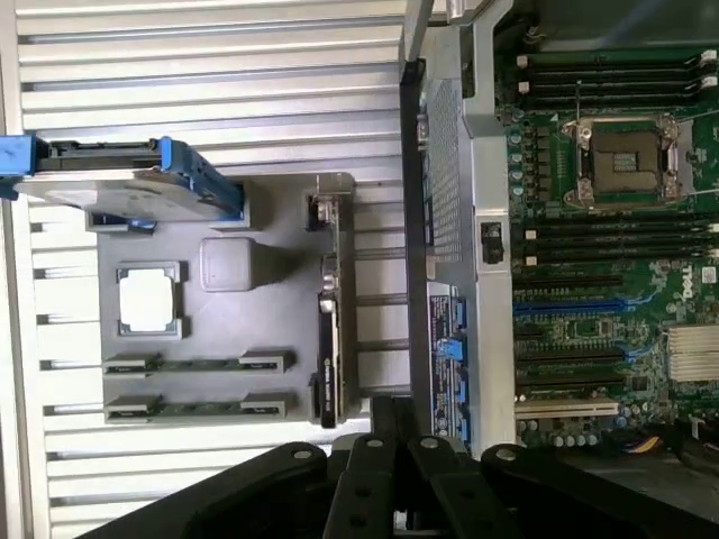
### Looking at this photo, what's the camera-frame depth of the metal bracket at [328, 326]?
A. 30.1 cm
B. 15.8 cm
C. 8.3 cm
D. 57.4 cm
A

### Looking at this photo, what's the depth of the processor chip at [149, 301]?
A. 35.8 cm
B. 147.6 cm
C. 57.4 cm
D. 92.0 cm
A

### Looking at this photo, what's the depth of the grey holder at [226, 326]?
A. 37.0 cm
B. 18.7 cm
A

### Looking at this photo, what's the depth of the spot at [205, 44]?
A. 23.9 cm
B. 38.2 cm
B

